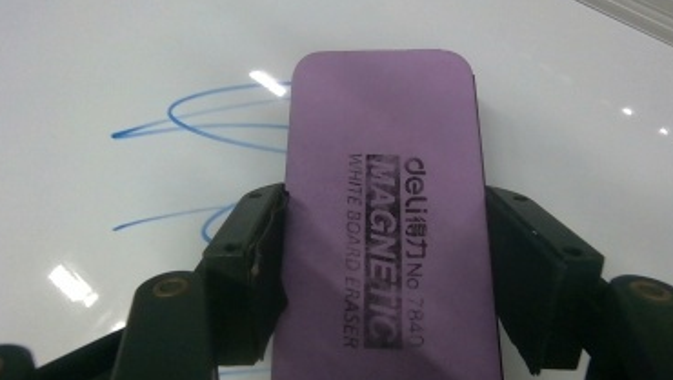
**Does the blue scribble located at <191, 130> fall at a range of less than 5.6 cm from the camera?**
No.

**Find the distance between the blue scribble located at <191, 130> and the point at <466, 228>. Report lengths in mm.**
100 mm.

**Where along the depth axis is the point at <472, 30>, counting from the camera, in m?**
0.147 m.

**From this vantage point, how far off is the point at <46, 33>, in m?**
0.157 m.

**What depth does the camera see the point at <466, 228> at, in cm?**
8.5 cm.

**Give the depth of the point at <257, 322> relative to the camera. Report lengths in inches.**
2.8 in.

